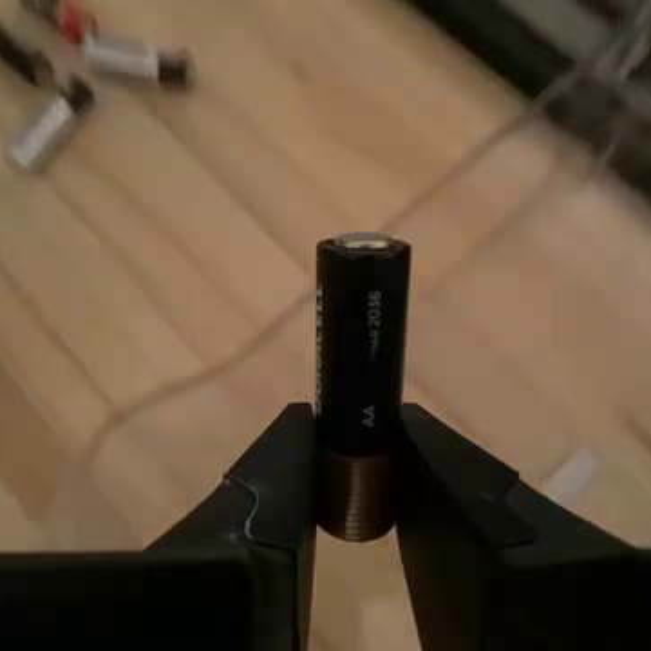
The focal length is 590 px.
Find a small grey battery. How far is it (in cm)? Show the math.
Pixel: (53, 127)
Edge pixels: (18, 167), (88, 87)
Apparent span = √((88 − 18)² + (167 − 87)²) = 106 px
Real span ≈ 4.8 cm
Distance from the camera = focal length × real span ÷ apparent span = 590 × 4.8 ÷ 106 = 26.7 cm
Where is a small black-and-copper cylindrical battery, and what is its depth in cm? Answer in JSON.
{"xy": [362, 259], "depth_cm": 8.3}
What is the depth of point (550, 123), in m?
0.26
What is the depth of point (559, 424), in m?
0.22
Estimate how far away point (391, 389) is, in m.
0.09
